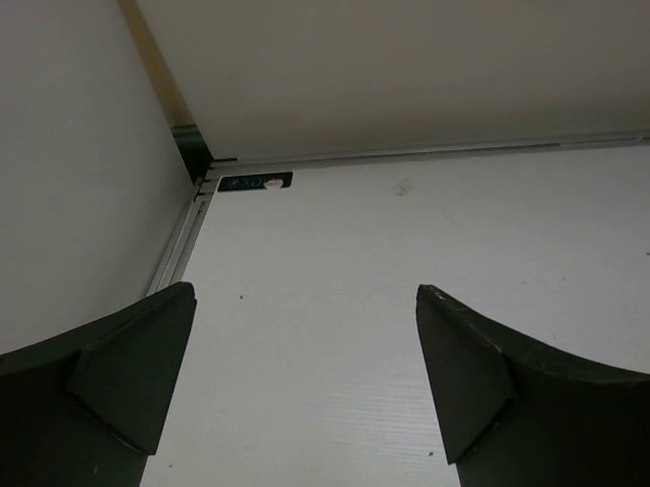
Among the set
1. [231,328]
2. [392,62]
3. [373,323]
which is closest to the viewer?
[373,323]

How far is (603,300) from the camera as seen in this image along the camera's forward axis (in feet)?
1.201

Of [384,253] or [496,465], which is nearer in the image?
[496,465]

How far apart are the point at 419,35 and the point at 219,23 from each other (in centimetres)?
24.2

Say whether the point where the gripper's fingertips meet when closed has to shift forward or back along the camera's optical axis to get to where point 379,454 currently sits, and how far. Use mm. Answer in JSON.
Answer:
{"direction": "forward", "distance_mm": 175}

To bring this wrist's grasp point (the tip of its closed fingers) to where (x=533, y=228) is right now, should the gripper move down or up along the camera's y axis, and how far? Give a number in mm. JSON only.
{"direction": "up", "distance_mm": 37}

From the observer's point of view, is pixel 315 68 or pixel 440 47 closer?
pixel 440 47

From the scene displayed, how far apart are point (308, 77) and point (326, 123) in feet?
0.243

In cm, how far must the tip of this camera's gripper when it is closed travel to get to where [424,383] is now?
24.9

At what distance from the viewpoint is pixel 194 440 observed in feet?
1.177

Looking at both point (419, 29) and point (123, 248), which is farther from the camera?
point (123, 248)

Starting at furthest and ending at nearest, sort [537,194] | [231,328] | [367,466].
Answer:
[537,194]
[231,328]
[367,466]

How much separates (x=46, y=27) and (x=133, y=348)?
16.74 inches

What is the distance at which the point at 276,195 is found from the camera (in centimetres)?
53.6

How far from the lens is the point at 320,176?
543 millimetres

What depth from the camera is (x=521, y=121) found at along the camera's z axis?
53.7 cm

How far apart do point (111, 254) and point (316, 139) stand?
0.325 meters

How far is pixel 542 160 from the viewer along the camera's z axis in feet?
1.591

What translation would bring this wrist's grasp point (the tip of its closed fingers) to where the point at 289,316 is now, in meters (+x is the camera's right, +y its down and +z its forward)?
(-0.023, 0.055, 0.270)

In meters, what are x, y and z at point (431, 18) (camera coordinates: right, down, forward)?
(0.130, -0.261, 0.450)

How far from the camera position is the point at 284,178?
55.4 cm

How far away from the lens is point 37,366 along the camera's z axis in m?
0.071

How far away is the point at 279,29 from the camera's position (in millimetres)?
481

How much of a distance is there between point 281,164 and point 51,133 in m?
0.281

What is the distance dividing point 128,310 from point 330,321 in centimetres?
30.9

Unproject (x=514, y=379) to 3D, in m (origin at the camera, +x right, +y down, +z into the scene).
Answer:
(0.037, 0.025, 0.074)

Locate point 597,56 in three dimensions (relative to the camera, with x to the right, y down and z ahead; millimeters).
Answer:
(327, -223, 460)
